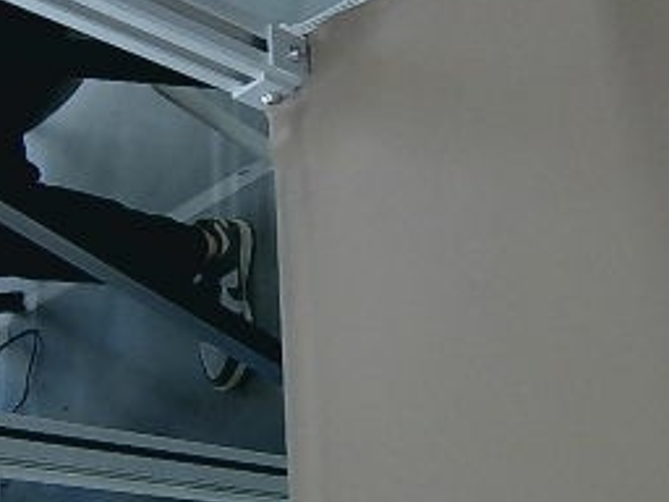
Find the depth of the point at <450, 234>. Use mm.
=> 596 mm
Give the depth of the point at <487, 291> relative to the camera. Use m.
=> 0.568 m
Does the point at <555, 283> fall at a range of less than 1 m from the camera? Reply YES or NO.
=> YES
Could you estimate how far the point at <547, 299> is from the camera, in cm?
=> 53.6 cm
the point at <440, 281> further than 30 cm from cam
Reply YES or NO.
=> YES
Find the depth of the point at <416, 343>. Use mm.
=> 597 mm
